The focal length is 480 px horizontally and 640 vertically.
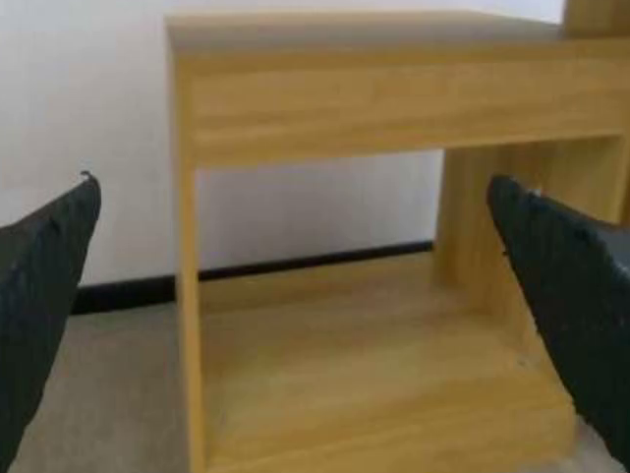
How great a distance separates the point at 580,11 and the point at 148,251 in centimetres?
83.6

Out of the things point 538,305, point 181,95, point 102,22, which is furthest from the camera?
point 102,22

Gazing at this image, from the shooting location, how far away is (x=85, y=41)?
815 mm

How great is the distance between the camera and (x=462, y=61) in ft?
1.761

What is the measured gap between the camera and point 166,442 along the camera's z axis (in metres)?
0.733

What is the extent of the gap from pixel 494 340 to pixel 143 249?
2.214ft

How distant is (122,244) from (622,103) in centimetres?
85.1

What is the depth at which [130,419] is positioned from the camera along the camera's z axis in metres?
0.759

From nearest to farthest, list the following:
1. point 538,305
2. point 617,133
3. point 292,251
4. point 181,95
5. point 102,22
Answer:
1. point 538,305
2. point 181,95
3. point 617,133
4. point 102,22
5. point 292,251

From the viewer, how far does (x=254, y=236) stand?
104.0cm

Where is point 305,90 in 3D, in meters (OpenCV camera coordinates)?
(-0.012, -0.114, 0.490)

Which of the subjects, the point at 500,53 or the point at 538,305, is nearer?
the point at 538,305

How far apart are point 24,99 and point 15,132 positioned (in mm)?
50

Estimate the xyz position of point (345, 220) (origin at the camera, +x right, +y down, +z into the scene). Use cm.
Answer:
(6.5, -2.8, 110.4)

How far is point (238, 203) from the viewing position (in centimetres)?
100.7

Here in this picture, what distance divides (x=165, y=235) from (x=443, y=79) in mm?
642

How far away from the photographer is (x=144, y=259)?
969 mm

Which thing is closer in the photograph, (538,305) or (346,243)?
(538,305)

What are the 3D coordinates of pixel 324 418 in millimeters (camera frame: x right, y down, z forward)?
(11, 186, 667)

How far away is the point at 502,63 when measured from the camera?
554mm

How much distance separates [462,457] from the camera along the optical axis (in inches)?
27.98

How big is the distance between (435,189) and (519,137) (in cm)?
57.6

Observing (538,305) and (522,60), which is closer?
(538,305)
